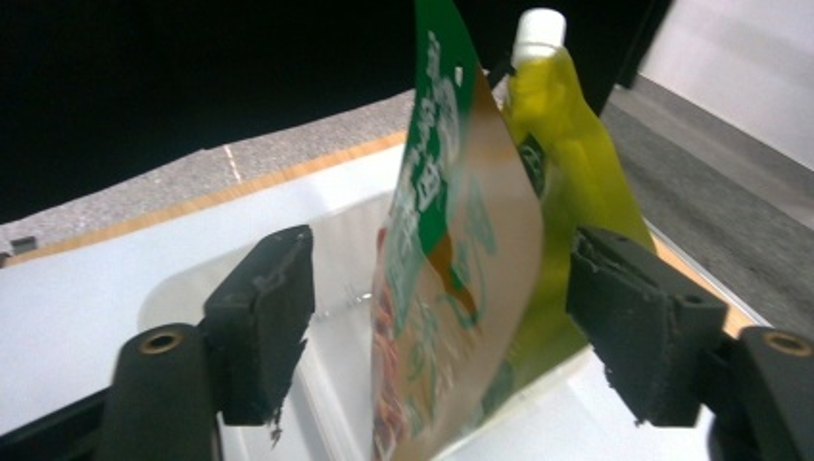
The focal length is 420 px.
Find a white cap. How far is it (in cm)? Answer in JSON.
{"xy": [536, 24], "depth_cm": 17.1}
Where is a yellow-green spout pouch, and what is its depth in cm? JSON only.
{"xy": [557, 145], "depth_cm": 14.9}
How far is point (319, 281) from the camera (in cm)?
29.5
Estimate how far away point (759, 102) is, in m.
1.309
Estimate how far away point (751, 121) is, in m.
1.349
